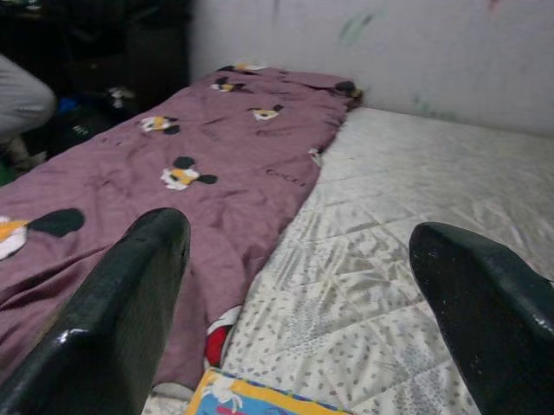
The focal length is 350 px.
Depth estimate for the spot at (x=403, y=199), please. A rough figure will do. Estimated at 80 centimeters.
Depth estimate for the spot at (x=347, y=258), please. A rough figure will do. Estimated at 62 centimeters.
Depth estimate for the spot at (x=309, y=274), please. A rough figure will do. Estimated at 58 centimeters.
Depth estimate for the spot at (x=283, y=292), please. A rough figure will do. Estimated at 55 centimeters.
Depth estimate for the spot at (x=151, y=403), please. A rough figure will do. Estimated at 40 centimeters.
